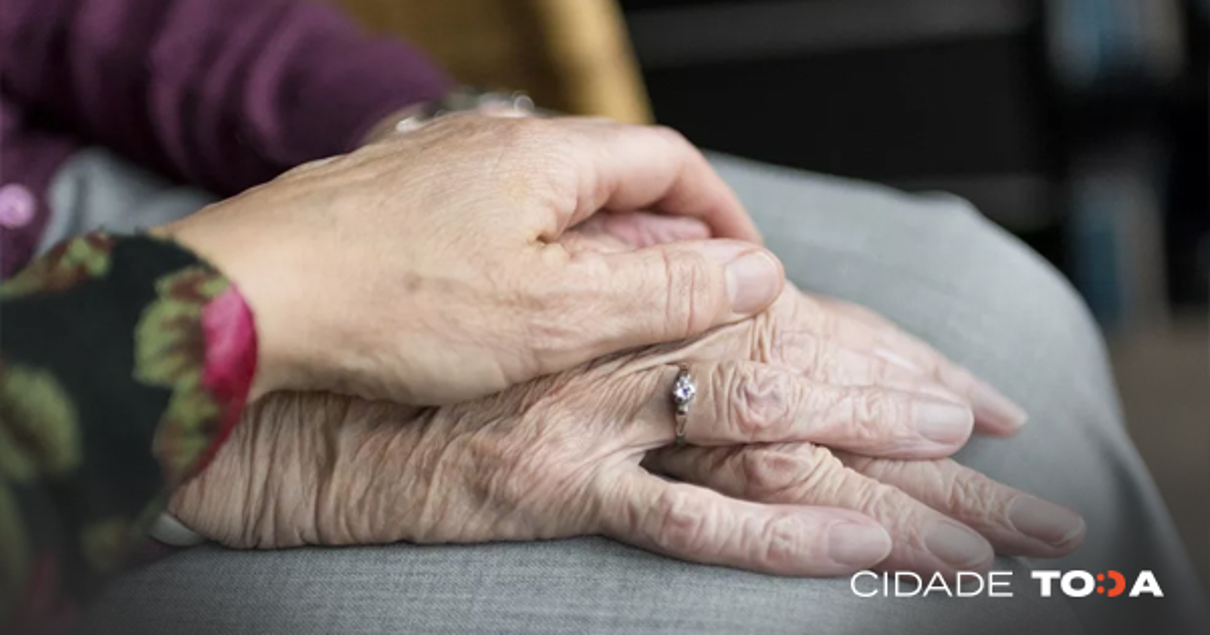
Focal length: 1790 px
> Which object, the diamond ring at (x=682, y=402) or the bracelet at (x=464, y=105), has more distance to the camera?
the bracelet
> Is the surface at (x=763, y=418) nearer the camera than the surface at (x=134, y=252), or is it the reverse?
the surface at (x=134, y=252)
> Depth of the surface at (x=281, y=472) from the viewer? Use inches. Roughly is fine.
15 in
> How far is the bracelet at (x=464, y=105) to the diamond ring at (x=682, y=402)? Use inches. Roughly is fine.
5 in
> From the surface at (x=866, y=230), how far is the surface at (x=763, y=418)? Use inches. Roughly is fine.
4 in
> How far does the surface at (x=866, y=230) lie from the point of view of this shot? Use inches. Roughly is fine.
19 in
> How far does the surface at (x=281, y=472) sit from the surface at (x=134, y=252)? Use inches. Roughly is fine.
3 in
